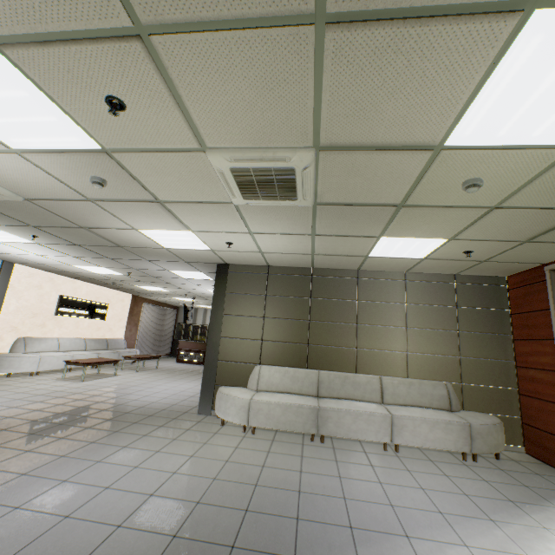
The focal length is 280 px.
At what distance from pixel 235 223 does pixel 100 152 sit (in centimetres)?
185

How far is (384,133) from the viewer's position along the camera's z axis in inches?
85.7

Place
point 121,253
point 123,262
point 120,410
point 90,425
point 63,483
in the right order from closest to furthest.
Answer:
point 63,483 → point 90,425 → point 120,410 → point 121,253 → point 123,262

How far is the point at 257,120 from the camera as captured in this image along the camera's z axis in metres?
2.14

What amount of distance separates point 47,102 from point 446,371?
6908 millimetres

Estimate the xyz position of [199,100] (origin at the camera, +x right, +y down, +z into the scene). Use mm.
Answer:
(-565, -1278, 1999)

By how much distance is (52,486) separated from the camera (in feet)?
9.36

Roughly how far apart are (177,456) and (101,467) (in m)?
0.89

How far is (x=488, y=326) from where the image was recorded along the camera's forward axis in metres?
5.59

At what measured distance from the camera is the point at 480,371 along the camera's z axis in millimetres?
5430

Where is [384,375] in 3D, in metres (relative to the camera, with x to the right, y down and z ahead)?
(2.16, 1.99, 5.61)

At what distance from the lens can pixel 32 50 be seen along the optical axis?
68.2 inches

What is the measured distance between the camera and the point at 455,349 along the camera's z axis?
5.57 m

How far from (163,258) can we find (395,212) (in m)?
5.18

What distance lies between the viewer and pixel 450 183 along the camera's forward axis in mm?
2742

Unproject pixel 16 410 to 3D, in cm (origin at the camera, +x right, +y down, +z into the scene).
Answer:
(-482, 246, 513)

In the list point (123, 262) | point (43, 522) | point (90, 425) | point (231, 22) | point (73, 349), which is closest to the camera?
point (231, 22)

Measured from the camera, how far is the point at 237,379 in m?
5.92

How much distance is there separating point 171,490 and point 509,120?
449cm

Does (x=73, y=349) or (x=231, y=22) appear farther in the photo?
(x=73, y=349)

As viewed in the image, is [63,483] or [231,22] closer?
[231,22]

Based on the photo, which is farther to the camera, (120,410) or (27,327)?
(27,327)

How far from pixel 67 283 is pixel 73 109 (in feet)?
33.9
